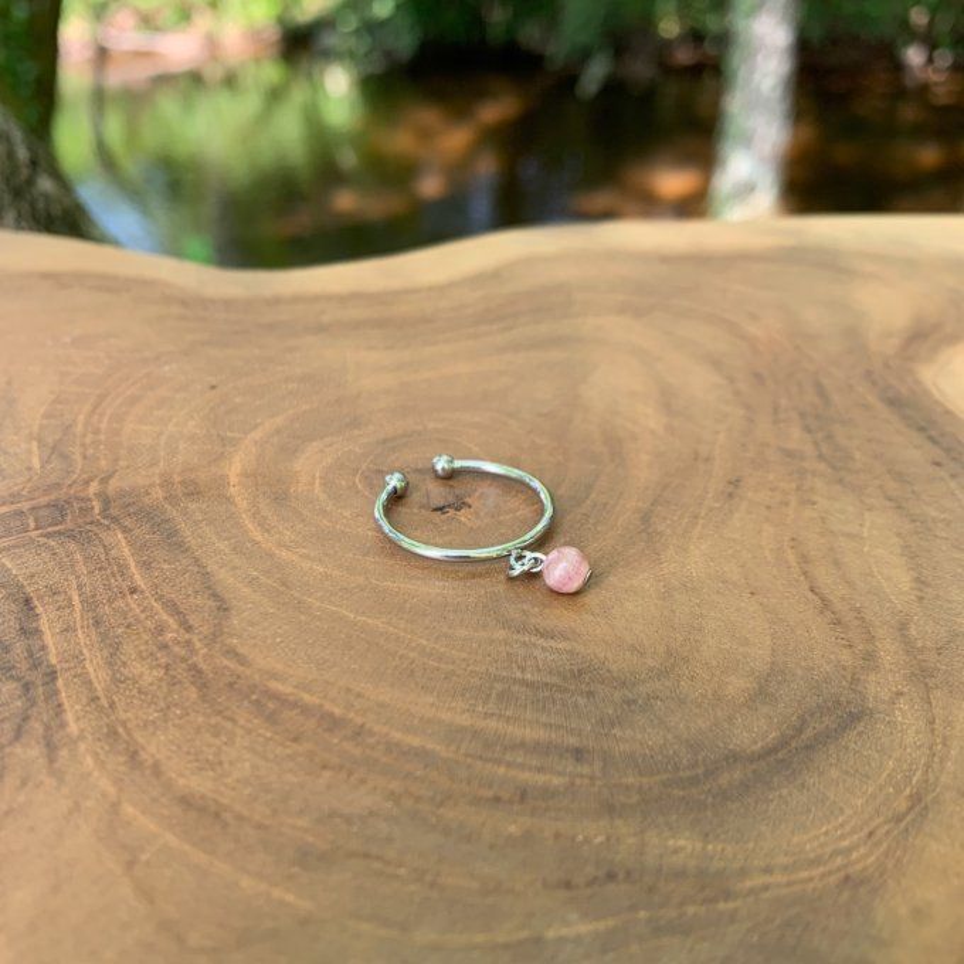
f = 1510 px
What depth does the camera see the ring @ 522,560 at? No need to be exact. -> around 165 millimetres
